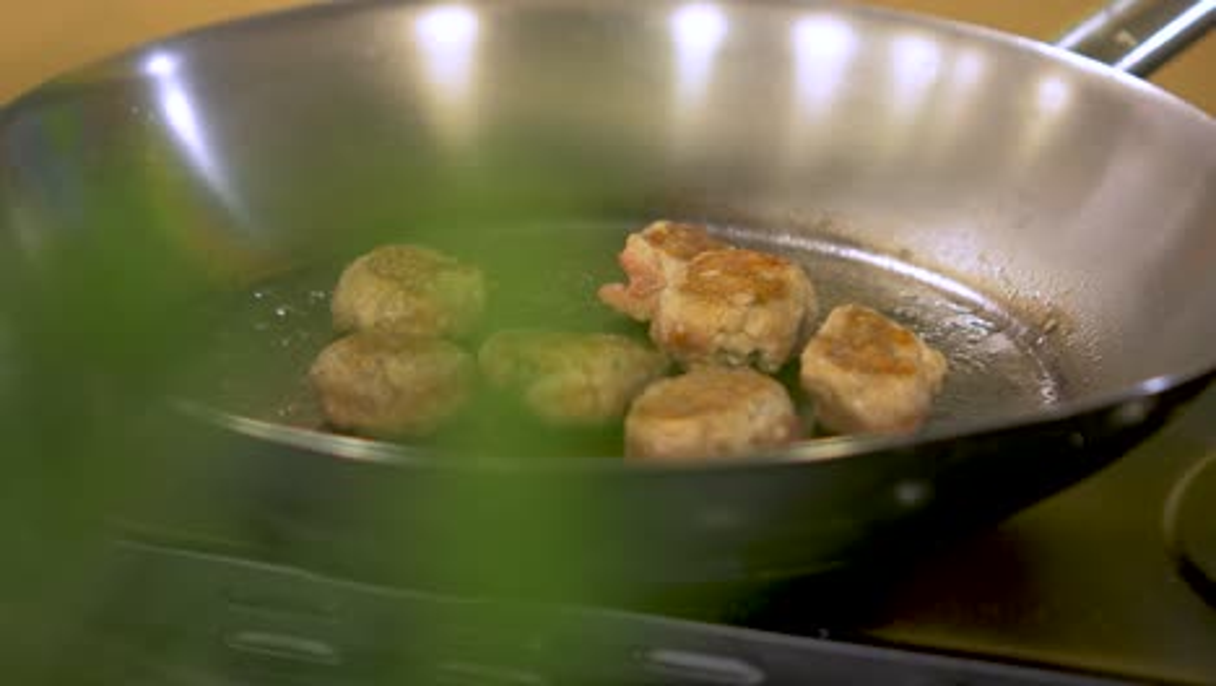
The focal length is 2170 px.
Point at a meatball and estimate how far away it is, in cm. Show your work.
Position in the image: (570, 372)
Edge pixels: (481, 365), (661, 375)
Apparent size = √((661 - 481)² + (375 - 365)²) = 180 px
Physical size ≈ 4.4 cm
Distance = focal length · physical size / apparent size = 2170 · 4.4 / 180 = 53.0 cm
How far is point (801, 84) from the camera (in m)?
0.654
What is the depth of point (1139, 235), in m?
0.583
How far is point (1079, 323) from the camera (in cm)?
58.3
